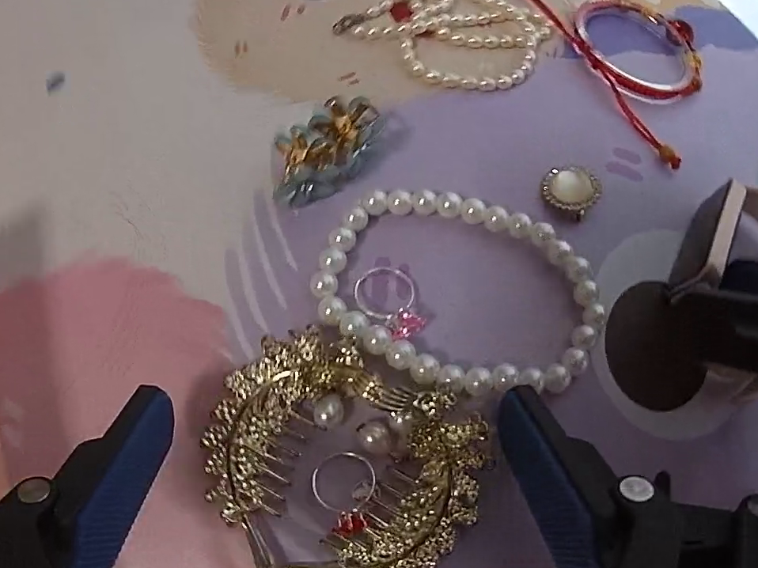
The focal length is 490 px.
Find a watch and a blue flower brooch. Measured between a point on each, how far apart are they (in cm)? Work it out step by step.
Watch: at (746, 238), depth ≈ 13.3 cm
Blue flower brooch: at (327, 147), depth ≈ 14.2 cm
Offset in the image plane ≈ 15.7 cm
Depth offset = 14.2 − 13.3 = 0.9 cm
Distance = √(offset in the image plane² + depth offset²) = √(15.7² + 0.9²) = 15.7 cm
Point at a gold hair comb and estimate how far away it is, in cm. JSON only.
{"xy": [350, 487], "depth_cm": 11.7}
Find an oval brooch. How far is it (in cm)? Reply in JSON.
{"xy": [570, 191], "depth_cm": 14.4}
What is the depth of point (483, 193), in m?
0.149
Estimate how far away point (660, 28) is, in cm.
17.3
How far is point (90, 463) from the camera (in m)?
0.079
